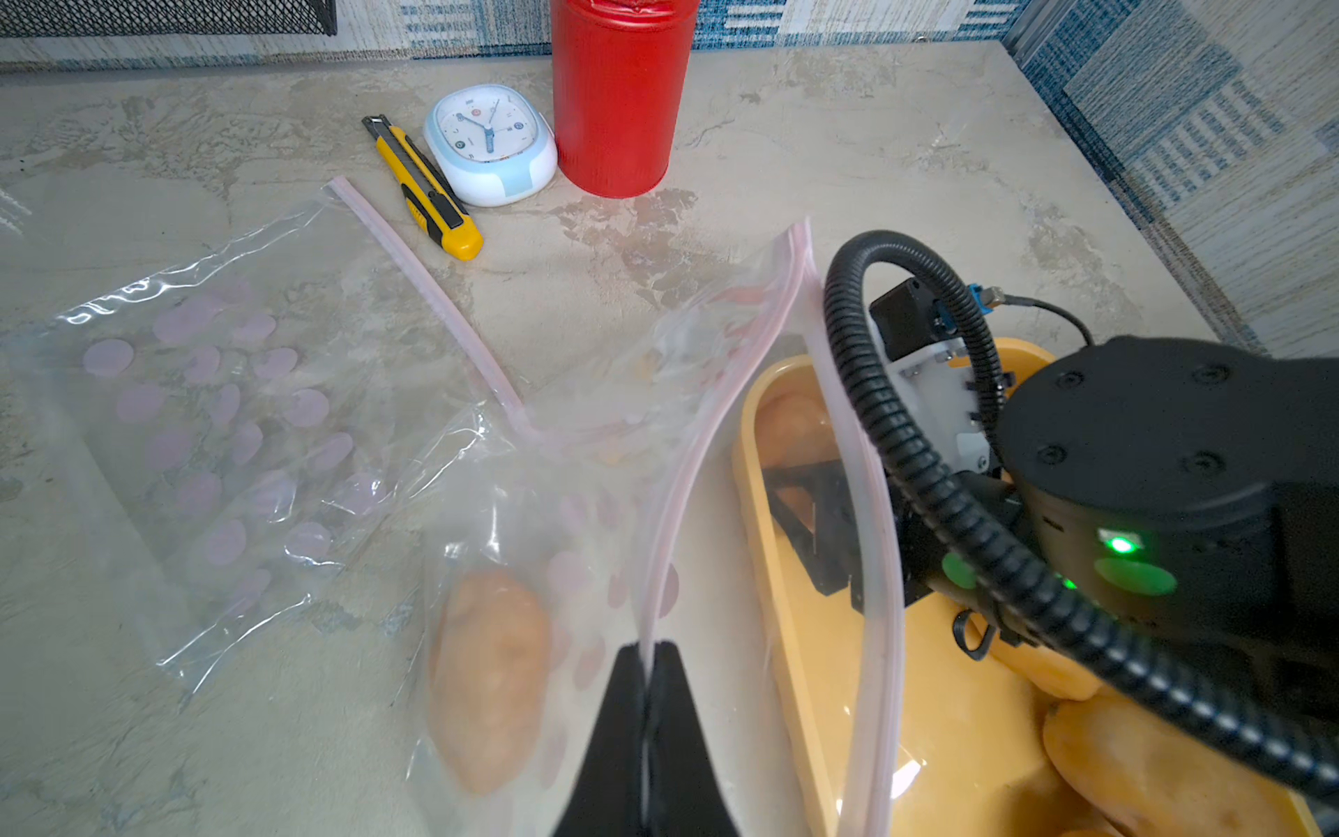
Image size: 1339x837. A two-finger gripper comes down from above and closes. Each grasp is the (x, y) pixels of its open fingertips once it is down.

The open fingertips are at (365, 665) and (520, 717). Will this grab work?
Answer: No

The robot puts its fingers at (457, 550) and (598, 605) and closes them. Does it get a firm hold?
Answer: No

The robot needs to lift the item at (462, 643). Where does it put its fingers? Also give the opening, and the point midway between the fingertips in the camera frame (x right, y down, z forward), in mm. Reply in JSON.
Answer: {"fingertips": [[409, 658], [566, 695]], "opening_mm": 87, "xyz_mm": [-87, 138, 256]}

